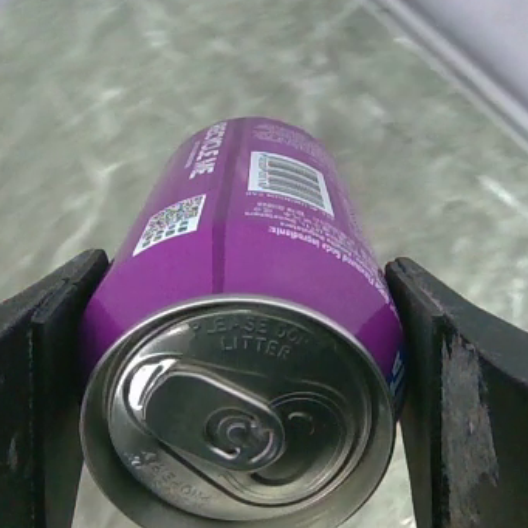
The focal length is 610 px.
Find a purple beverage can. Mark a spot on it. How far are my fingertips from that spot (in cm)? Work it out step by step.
Where the fingertips would meet: pixel (262, 264), depth: about 14.9 cm
Purple beverage can: pixel (243, 342), depth: about 10.4 cm
Ahead = object depth - fingertip depth = 10.4 - 14.9 = -4.5 cm
Right of the fingertips: about -0.2 cm
Down from the fingertips: about 0.8 cm
Straight-line distance = sqrt(ahead^2 + right^2 + down^2) = sqrt((-4.5)^2 + (-0.2)^2 + 0.8^2) = 4.6 cm
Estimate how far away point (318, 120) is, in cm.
47.5
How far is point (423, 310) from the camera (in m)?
0.11
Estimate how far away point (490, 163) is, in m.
0.45
